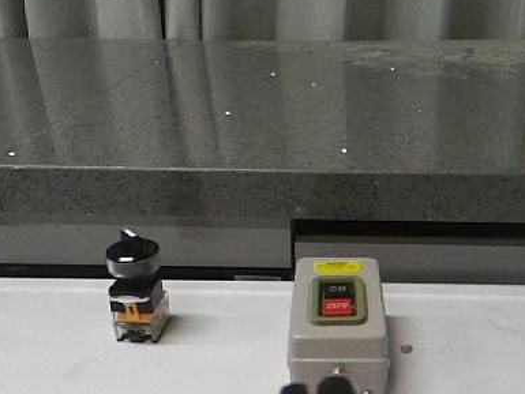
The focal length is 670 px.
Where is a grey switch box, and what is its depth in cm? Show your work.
Position in the image: (338, 338)
Edge pixels: (289, 330), (386, 330)
Apparent size = 386 - 289 = 97 px
Physical size: about 5.5 cm
Distance from the camera = focal length * physical size / apparent size = 670 * 5.5 / 97 = 38.0 cm
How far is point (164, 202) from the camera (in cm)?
50.6
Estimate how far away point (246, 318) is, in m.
0.490
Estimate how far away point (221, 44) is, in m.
1.000
